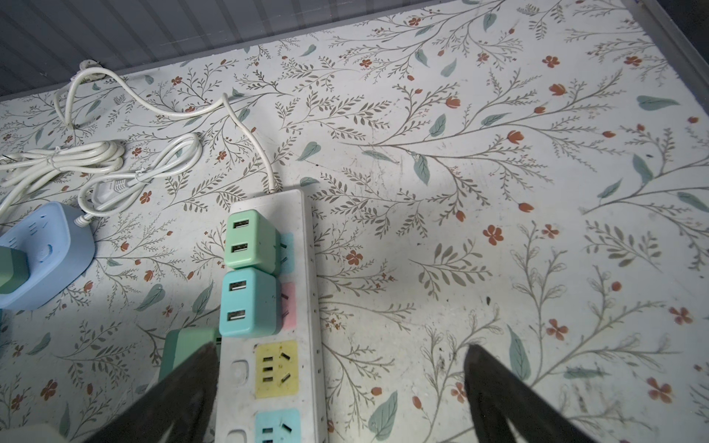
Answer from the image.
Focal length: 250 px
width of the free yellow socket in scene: 1.3 inches
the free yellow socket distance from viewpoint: 7.5 inches
